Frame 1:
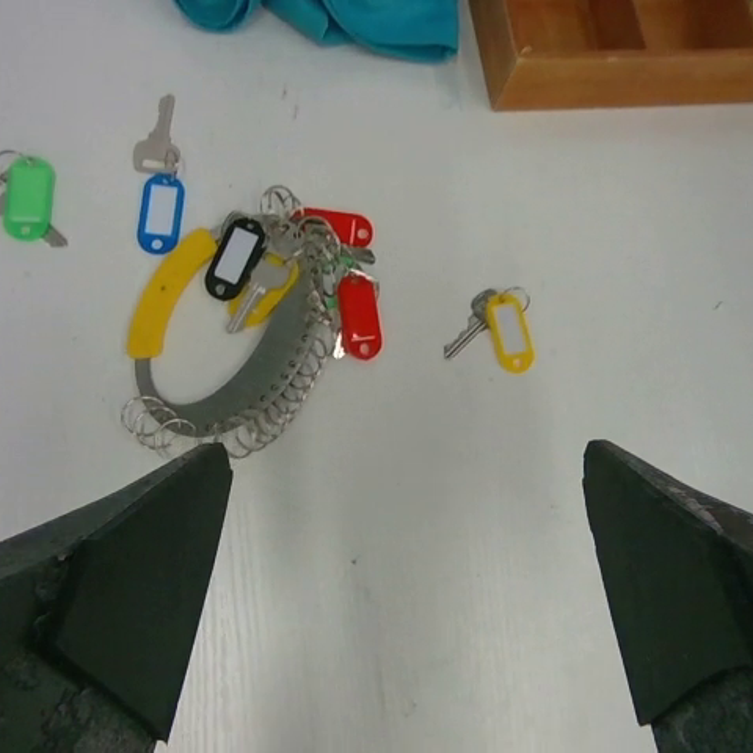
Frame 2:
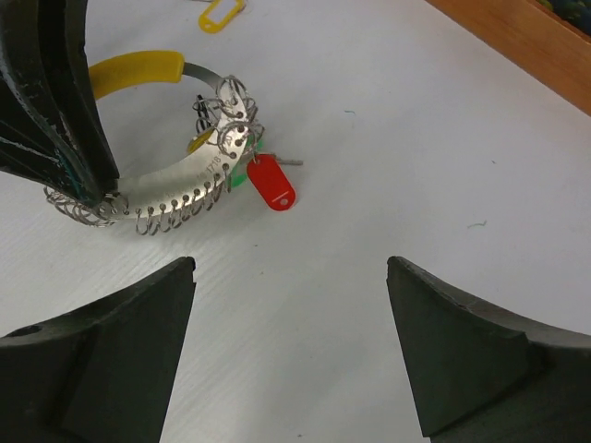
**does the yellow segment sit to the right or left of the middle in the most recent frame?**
left

